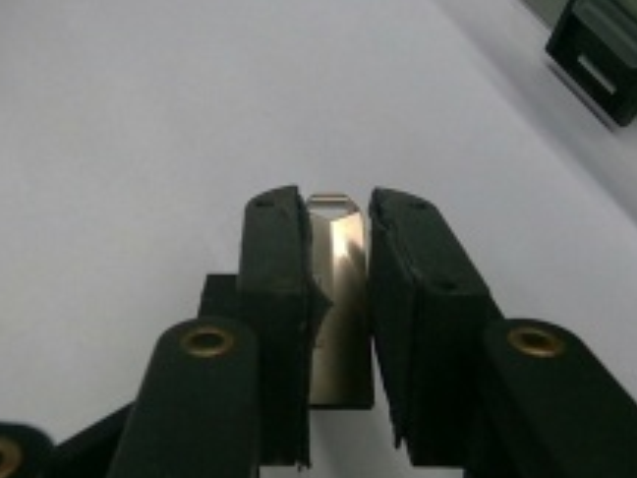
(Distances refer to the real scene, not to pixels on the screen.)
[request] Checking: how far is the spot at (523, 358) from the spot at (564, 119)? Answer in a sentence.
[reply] The spot at (523, 358) and the spot at (564, 119) sit about 10 centimetres from each other.
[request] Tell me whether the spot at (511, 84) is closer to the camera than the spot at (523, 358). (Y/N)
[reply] N
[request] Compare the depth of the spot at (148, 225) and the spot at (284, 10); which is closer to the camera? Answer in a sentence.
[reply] Between the spot at (148, 225) and the spot at (284, 10), the one that comes first in depth is the spot at (148, 225).
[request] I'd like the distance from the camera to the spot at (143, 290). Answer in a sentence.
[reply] In this image, the depth of the spot at (143, 290) is roughly 13 centimetres.
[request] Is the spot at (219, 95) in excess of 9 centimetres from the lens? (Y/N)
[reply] Y
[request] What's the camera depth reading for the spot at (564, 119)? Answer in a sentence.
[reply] The spot at (564, 119) lies at roughly 15 centimetres from the camera.
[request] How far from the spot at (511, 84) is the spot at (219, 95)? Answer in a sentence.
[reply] In the real scene, the spot at (219, 95) and the spot at (511, 84) are separated by 7 centimetres, point to point.
